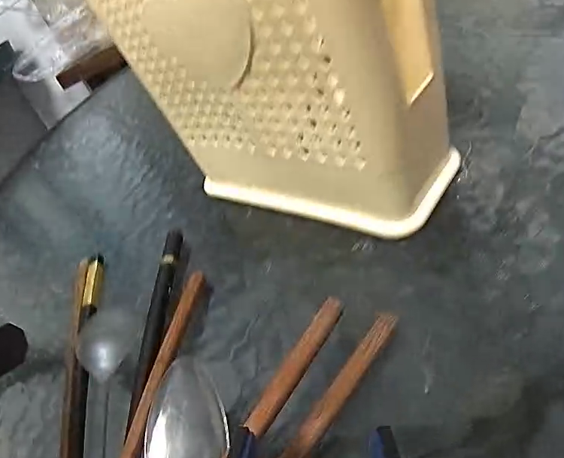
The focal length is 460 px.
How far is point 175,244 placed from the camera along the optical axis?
23.6cm

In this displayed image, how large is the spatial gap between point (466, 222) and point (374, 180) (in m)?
0.05

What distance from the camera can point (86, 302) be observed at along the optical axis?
231mm

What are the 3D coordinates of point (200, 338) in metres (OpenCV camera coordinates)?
(-0.035, 0.046, 0.192)

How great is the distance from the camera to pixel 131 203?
29.8cm

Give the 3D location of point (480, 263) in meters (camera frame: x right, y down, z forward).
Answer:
(0.077, 0.011, 0.168)

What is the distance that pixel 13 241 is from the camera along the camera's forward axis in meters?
0.34

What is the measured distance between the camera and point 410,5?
0.485 feet

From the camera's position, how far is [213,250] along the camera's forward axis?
0.23 meters

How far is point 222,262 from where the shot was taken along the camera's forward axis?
0.22 meters

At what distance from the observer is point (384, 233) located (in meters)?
0.19

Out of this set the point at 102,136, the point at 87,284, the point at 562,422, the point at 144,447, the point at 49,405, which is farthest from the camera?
the point at 102,136

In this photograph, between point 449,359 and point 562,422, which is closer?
point 562,422

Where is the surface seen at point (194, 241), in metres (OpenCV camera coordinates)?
(-0.046, 0.006, 0.241)

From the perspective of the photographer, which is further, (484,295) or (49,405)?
(49,405)

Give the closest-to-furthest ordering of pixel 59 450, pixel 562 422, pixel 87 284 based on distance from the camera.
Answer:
pixel 562 422, pixel 59 450, pixel 87 284

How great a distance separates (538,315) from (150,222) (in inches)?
8.47

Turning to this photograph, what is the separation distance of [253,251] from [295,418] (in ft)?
0.29

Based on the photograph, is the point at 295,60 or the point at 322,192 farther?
the point at 322,192

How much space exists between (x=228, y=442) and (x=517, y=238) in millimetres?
136

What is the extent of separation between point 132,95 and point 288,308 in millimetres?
381

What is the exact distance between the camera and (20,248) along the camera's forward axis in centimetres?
33.0

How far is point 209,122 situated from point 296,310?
9.8 centimetres
